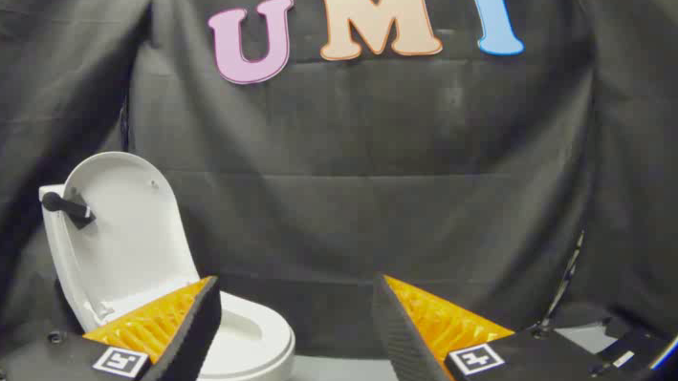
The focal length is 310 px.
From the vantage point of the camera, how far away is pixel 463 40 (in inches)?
29.27

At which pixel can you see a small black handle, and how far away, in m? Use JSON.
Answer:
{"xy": [66, 205], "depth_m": 0.444}

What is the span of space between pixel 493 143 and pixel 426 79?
0.280 meters

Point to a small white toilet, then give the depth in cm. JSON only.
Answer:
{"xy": [245, 365], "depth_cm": 44.6}

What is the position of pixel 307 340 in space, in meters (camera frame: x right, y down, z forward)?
(-0.095, 0.612, 0.987)

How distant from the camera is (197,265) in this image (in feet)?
3.237

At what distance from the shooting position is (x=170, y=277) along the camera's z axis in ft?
2.337

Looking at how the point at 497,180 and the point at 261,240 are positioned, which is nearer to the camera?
the point at 497,180

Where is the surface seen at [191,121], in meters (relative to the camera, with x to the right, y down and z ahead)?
(-0.471, -0.249, 0.905)

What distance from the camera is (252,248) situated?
3.098 ft

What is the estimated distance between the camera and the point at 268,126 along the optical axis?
0.877 m

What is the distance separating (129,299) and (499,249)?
0.996 meters

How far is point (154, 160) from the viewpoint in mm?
933

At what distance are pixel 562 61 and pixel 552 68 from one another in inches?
2.38

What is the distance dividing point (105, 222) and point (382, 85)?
80.9 cm

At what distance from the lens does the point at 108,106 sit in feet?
2.645

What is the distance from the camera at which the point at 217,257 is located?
969 millimetres

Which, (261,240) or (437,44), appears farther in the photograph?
(261,240)
